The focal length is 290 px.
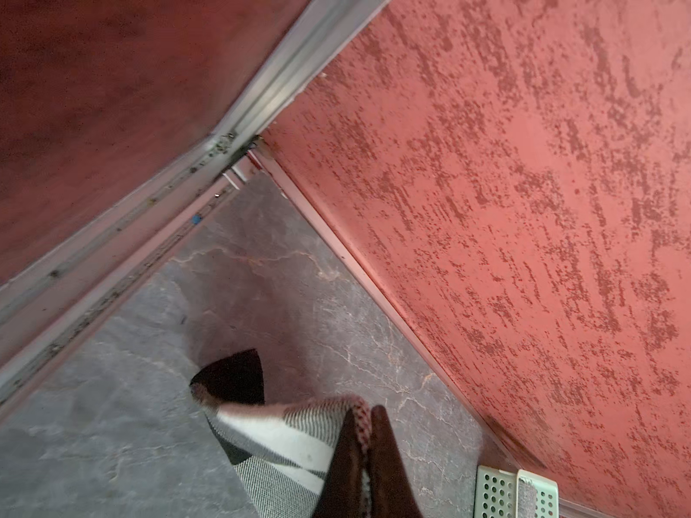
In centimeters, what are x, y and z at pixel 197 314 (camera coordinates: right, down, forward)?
(-14.3, 5.0, 29.3)

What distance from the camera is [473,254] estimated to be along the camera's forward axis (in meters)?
0.338

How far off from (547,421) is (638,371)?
9.80 inches

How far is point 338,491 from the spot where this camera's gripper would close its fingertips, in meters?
0.033

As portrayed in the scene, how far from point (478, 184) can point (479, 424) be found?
21.77 inches

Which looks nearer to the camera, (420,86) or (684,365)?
(420,86)

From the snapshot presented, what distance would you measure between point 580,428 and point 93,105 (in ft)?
2.322

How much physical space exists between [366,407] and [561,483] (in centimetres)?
95.0

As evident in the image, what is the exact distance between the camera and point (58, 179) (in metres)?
0.162

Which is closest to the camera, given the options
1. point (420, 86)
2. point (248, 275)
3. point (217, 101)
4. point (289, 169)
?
point (420, 86)

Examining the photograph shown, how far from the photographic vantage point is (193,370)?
0.934 ft

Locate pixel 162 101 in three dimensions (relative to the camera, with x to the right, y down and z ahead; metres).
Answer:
(-0.108, -0.088, 0.179)

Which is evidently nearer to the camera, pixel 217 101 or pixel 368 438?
pixel 368 438

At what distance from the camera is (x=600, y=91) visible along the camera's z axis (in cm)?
18.6

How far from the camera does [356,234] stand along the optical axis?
42.6 centimetres

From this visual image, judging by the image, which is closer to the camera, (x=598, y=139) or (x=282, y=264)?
(x=598, y=139)

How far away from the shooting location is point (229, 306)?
0.314m

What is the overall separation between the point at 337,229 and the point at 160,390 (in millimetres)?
274

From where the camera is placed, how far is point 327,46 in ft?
0.831

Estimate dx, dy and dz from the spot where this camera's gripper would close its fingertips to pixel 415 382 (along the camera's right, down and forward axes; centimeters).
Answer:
(11.5, 14.9, 39.9)

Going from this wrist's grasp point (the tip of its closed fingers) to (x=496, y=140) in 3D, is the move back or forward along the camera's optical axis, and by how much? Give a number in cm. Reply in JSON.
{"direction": "forward", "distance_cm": 14.6}

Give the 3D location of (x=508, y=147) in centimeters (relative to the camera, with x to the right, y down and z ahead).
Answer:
(14.0, -9.0, 24.0)

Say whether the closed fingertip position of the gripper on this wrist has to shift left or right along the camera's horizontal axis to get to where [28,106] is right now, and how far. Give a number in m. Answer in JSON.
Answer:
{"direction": "left", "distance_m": 0.110}

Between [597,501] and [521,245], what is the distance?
2.726 feet

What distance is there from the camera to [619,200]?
22.2cm

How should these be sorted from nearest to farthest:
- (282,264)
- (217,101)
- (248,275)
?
(217,101) < (248,275) < (282,264)

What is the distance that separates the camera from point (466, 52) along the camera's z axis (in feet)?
0.699
